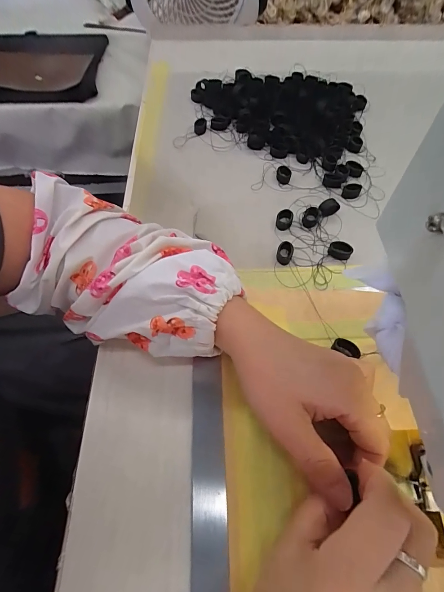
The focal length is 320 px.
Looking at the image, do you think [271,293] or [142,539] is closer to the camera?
[142,539]

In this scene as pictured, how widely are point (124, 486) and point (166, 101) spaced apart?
1.442ft

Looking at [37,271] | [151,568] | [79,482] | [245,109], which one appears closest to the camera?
[151,568]

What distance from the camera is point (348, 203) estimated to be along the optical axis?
1.124 feet

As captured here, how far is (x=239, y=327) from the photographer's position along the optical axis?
207 millimetres

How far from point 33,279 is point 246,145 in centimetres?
28.4

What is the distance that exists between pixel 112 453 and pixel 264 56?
0.625 metres

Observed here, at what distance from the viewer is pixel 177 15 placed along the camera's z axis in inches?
22.73

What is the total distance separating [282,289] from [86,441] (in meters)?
0.193

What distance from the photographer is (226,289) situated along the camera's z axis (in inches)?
8.40

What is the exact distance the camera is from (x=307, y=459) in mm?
179

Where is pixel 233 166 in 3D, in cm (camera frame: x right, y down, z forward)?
(1.3, -15.1, 37.4)

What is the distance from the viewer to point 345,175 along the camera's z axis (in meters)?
0.358

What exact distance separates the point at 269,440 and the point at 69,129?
0.641 metres

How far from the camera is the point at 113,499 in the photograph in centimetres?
21.2

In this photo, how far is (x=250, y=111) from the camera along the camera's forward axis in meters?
0.402

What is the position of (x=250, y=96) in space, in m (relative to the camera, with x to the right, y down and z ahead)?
(0.037, -0.254, 0.410)

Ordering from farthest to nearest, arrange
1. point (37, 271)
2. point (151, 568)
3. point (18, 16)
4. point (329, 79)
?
point (18, 16), point (329, 79), point (37, 271), point (151, 568)

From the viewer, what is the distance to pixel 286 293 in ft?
0.924

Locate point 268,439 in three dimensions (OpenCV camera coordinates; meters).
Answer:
(0.032, 0.099, 0.222)

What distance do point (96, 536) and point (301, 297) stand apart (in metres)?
0.223

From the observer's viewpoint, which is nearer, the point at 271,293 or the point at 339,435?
the point at 339,435
